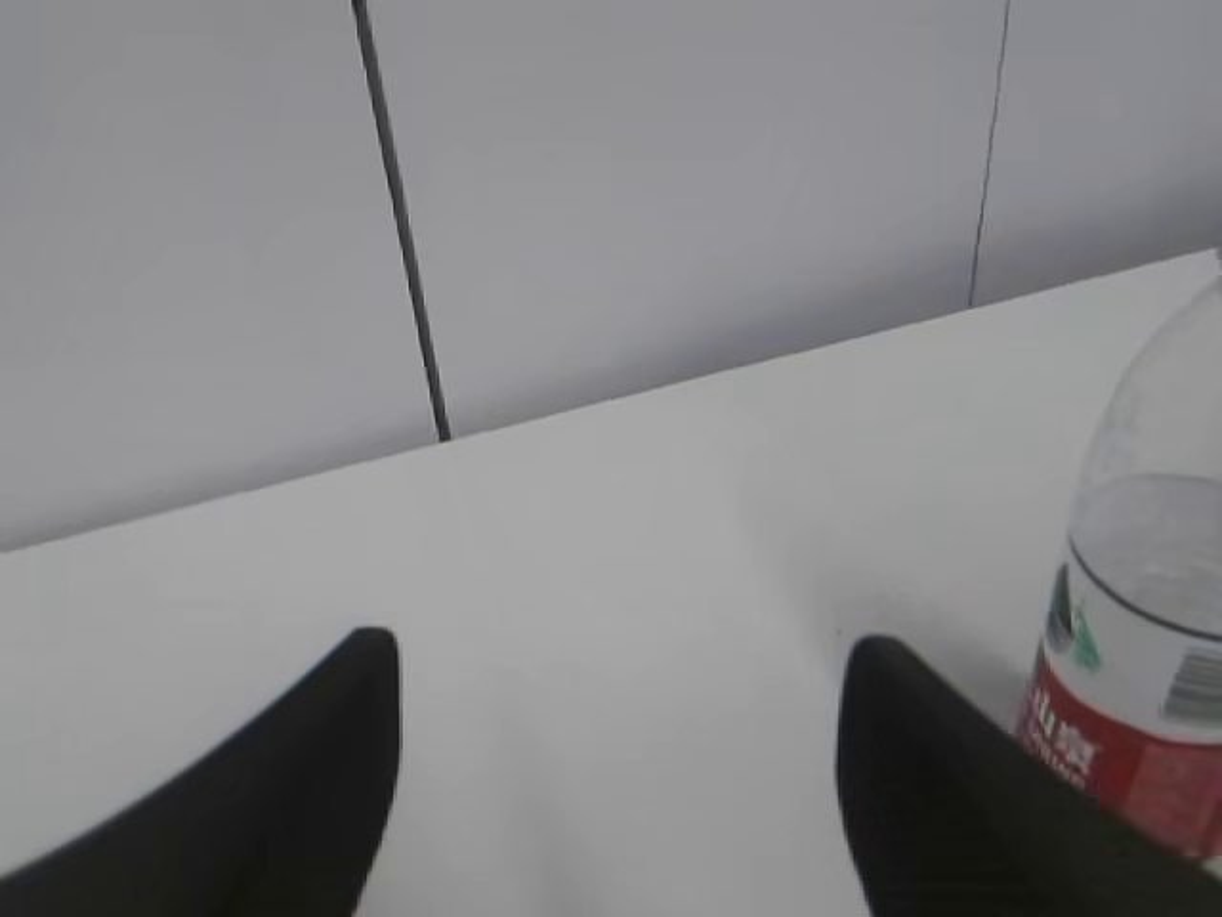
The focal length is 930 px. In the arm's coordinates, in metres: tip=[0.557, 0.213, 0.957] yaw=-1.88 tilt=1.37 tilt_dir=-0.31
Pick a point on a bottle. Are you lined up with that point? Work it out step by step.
Bottle: pixel (1121, 705)
Spot straight below the gripper: below the picture
Offset right in the picture ≈ 0.125 m
Offset up in the picture ≈ 0.083 m
Picture right, in the arm's axes = (cos(yaw), sin(yaw)) = (cos(-1.88), sin(-1.88)) = (-0.304, -0.953)
Picture up, in the arm's axes = (-sin(yaw), cos(yaw)) = (0.953, -0.304)
Move = offset right × picture right + offset up × picture up = 0.125 × (-0.304, -0.953) + 0.083 × (0.953, -0.304) = (0.041, -0.144) m
New position = tip + move = (0.557, 0.213) + (0.041, -0.144) = (0.598, 0.069) m
Distance to move = √(0.041² + (-0.144)²) = 0.150 m
Lined up (within 0.02 m)? 0.150 ≥ 0.02, so no
